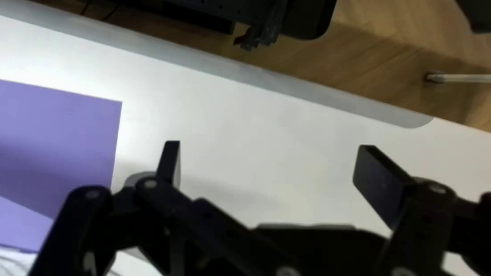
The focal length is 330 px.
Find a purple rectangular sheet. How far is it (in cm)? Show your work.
Position in the image: (36, 150)
Opposite edges: (30, 249), (40, 87)
Apparent size = √((40 - 30)² + (249 - 87)²) = 162 px
True size ≈ 29.8 cm
Depth = focal length · true size / apparent size = 330 · 29.8 / 162 = 60.7 cm
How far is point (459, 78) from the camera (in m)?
1.666
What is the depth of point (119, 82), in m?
0.548
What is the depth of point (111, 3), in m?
1.488
